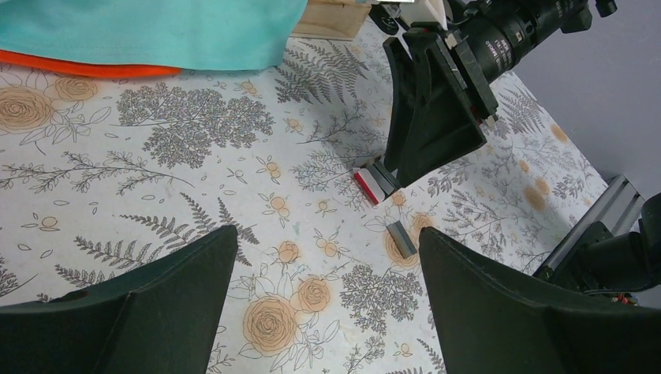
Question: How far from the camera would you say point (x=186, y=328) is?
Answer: Roughly 9.9 centimeters from the viewpoint.

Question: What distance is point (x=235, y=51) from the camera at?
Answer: About 33.0 centimeters.

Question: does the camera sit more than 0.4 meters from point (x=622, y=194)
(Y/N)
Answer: Y.

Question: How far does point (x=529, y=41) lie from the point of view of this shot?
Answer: About 26.9 centimeters.

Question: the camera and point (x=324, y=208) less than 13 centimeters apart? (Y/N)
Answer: N.

